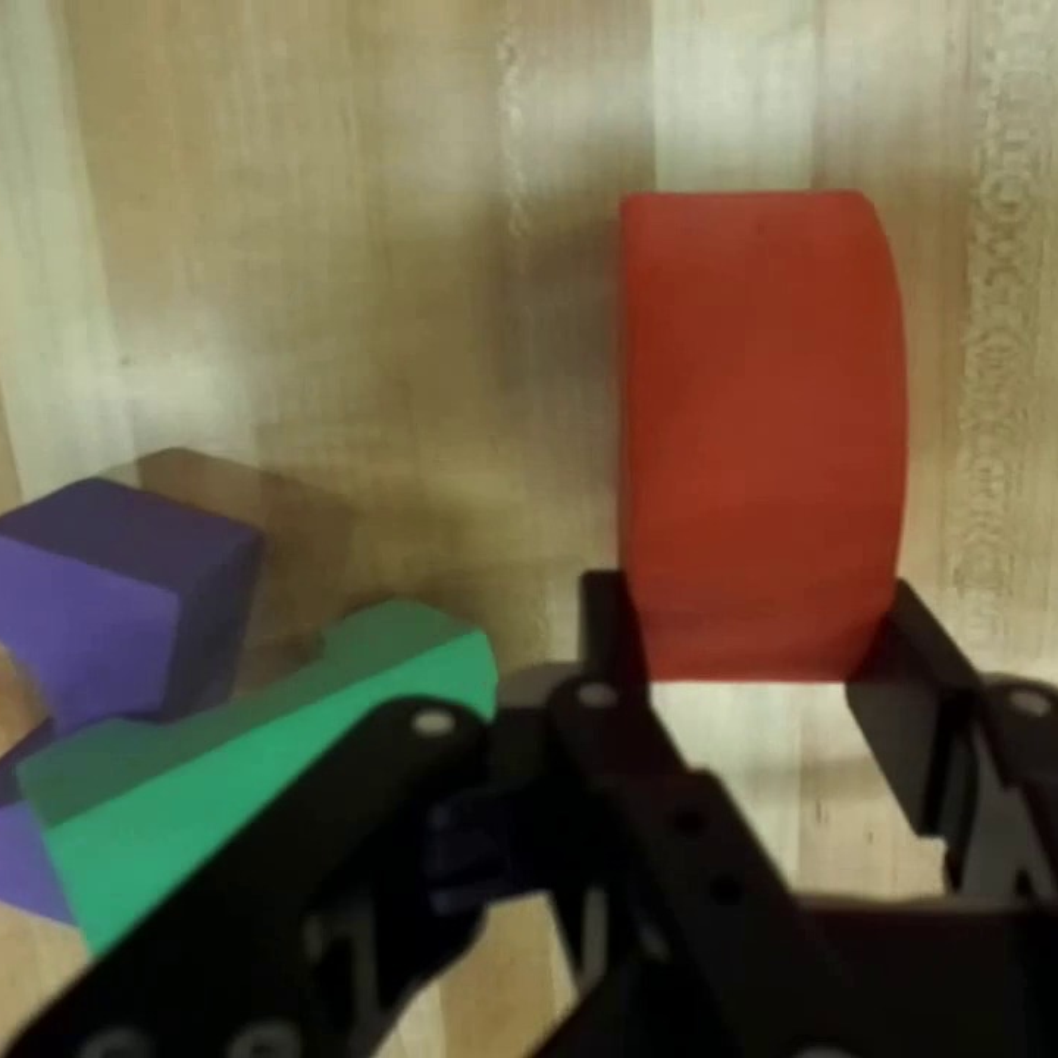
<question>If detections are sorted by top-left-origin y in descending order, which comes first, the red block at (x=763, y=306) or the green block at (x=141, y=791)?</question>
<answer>the green block</answer>
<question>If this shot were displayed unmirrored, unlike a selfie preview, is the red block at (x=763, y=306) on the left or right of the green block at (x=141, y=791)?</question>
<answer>right</answer>
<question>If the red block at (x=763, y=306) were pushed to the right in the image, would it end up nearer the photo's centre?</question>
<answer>no</answer>
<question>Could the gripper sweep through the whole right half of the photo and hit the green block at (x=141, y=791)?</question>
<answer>no</answer>
